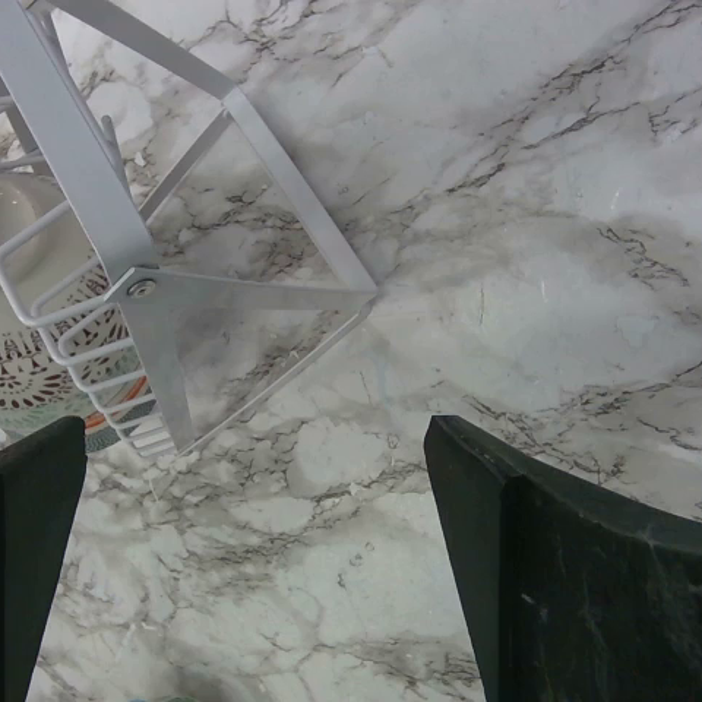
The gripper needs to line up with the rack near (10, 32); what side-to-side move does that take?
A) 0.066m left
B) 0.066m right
A
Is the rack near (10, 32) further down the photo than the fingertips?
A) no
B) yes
A
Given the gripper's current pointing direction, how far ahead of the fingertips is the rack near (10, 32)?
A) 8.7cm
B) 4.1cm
A
